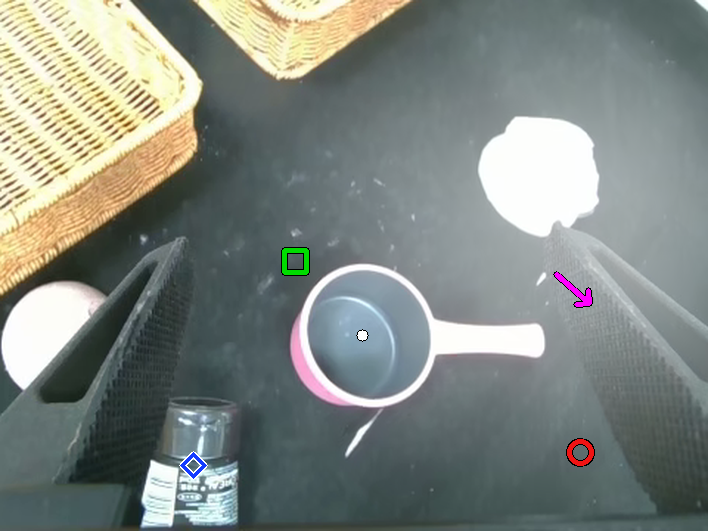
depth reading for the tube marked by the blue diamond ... 9.7 inches
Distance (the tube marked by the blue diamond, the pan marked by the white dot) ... 5.7 inches
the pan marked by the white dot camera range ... 13.6 inches
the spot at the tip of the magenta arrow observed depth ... 4.1 inches
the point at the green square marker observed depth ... 13.8 inches
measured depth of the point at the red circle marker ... 14.5 inches
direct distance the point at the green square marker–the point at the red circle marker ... 10.2 inches
